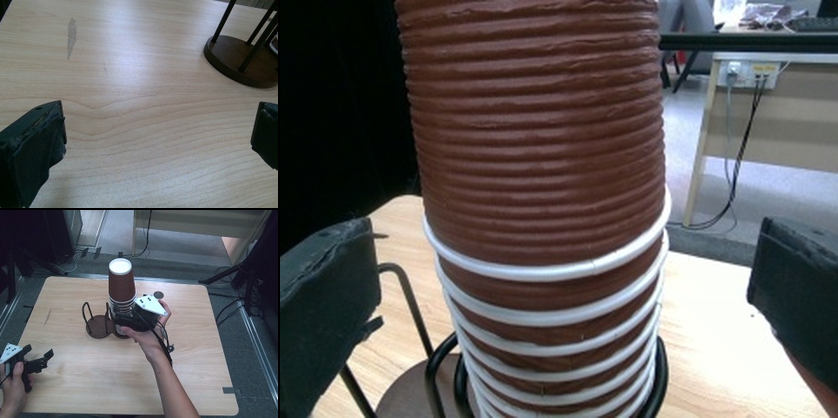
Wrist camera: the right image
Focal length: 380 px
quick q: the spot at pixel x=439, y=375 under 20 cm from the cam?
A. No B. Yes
A. No
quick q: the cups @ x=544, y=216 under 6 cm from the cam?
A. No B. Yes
A. No
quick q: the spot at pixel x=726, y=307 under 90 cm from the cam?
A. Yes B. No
A. Yes
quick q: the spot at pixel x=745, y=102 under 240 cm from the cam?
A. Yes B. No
A. Yes
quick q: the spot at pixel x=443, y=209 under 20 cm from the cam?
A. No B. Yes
B. Yes
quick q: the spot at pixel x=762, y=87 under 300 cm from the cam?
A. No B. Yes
B. Yes
